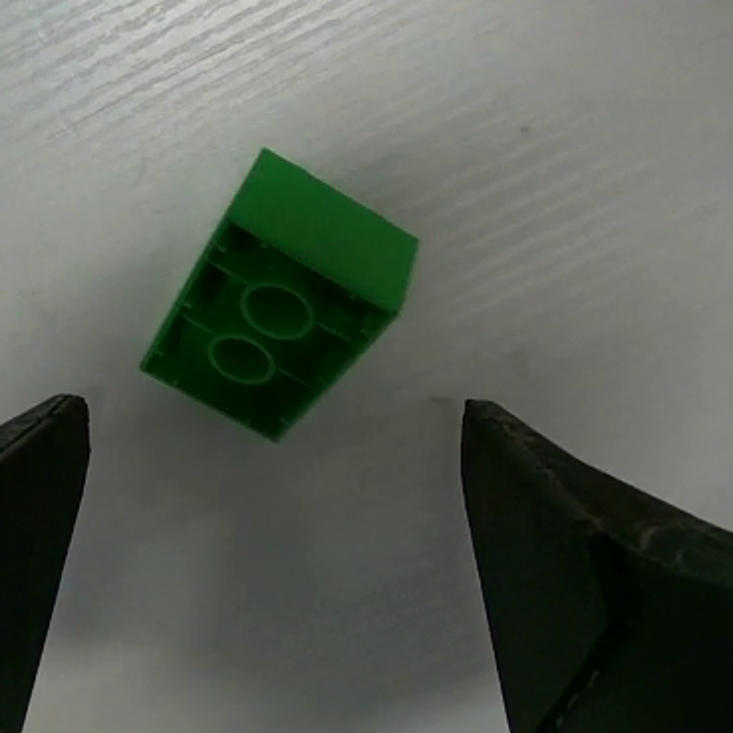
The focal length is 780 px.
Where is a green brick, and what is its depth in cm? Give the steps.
Position in the image: (298, 281)
Opposite edges: (201, 257), (362, 352)
Span in pixels = sqrt((362 - 201)**2 + (352 - 257)**2) = 187 px
Physical span ~ 3.1 cm
Depth = focal length * physical span / span in pixels = 780 * 3.1 / 187 = 12.9 cm
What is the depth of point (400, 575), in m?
0.174
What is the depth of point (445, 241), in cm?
15.5
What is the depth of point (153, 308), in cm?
15.7
